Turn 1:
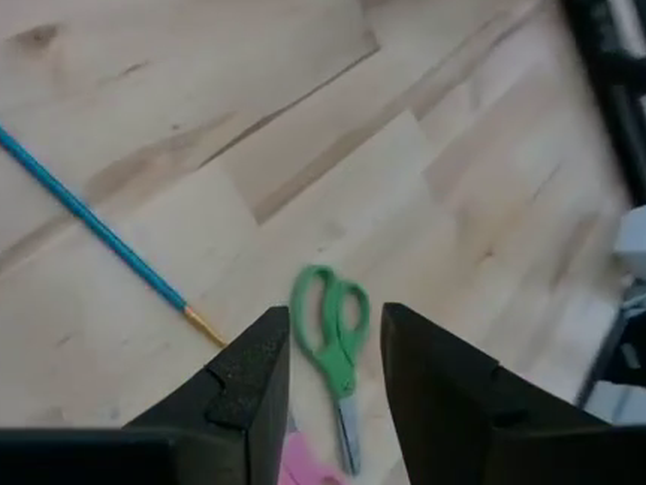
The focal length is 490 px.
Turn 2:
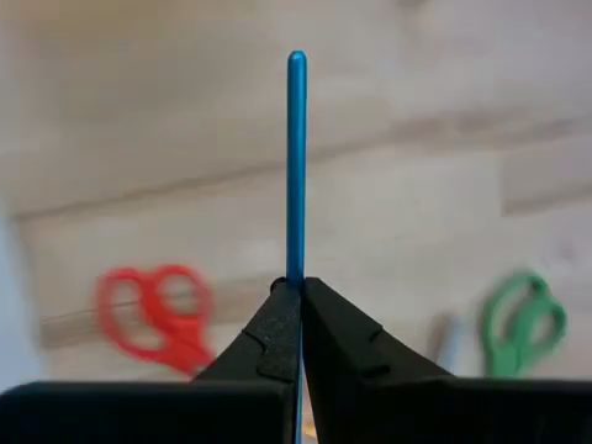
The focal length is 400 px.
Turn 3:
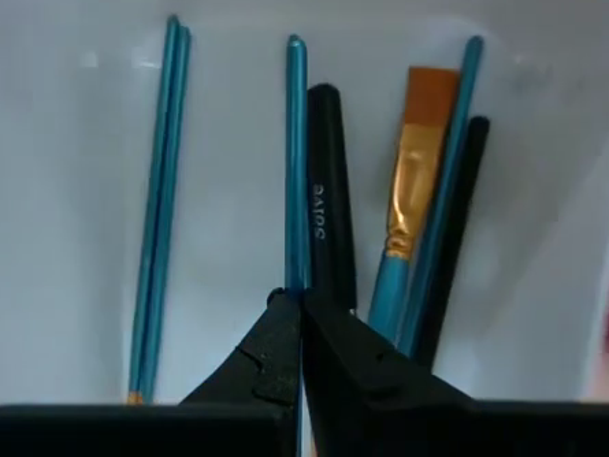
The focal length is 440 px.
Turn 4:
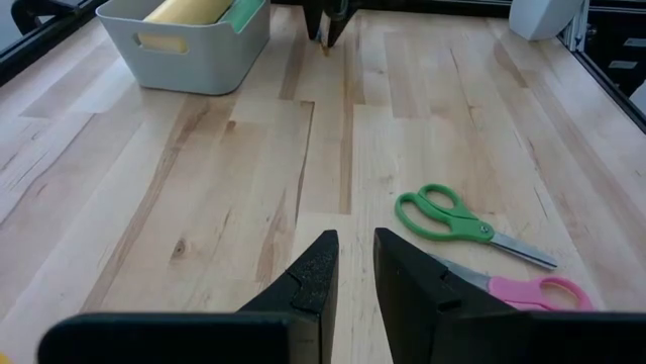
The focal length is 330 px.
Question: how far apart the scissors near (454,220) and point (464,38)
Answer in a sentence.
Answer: They're about 14.3 inches apart.

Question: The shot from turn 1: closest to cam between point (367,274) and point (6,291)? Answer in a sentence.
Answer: Point (6,291) sits closer.

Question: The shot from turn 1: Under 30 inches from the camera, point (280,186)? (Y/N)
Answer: Y

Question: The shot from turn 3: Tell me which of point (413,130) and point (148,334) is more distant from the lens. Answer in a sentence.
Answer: I'd go with point (148,334).

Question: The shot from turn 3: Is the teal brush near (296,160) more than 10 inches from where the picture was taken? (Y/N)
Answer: N

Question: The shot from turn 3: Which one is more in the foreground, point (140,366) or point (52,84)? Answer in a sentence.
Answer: Point (52,84) is closer.

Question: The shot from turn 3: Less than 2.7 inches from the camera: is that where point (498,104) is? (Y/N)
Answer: N

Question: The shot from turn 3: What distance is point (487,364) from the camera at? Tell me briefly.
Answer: Estimated at 5.9 inches.

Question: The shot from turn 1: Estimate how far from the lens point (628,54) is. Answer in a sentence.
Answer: It's 20.4 inches away.

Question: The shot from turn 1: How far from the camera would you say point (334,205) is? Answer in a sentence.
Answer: The depth is 11.7 inches.

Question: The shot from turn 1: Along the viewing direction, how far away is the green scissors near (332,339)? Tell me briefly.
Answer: 11.1 inches from the camera.

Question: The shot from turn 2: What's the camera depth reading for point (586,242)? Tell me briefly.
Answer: Depth: 10.4 inches.

